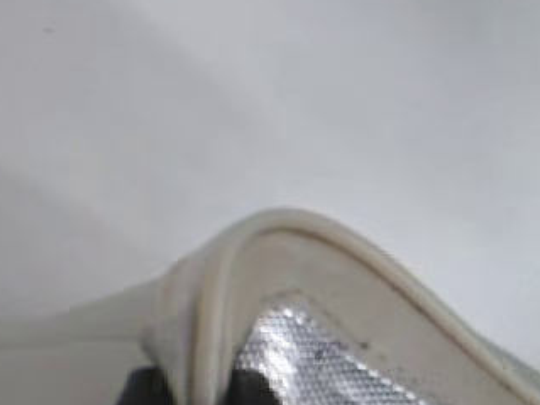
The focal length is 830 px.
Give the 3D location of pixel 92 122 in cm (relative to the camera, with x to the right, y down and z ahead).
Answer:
(-6.1, -2.7, 28.0)

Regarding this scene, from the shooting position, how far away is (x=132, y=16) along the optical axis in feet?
0.990

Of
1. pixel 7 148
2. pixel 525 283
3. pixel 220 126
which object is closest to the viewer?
pixel 7 148

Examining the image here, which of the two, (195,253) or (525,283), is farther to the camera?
(525,283)

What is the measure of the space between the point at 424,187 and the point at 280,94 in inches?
3.05

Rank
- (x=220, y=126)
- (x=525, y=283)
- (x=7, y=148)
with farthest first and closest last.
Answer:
(x=525, y=283), (x=220, y=126), (x=7, y=148)

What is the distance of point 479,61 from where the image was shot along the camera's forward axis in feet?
1.339

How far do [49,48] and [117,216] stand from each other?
2.45 inches

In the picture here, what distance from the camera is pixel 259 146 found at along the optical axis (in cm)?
31.9

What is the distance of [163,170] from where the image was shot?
291mm

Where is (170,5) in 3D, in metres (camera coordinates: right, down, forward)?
(-0.038, -0.074, 0.312)

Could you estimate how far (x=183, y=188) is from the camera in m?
0.294

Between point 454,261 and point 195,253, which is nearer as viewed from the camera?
point 195,253

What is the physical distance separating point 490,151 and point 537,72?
0.064 metres

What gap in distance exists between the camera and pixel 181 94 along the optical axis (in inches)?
12.00

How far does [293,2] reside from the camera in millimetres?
350

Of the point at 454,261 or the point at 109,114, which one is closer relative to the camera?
the point at 109,114

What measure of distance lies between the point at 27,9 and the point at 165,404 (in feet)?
0.684

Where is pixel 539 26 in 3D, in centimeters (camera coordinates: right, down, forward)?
(13.5, -8.9, 44.3)

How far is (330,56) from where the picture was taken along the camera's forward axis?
0.353 meters

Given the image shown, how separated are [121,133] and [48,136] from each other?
2.7cm

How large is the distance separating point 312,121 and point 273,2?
5.2 centimetres

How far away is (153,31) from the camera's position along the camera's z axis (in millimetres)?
305
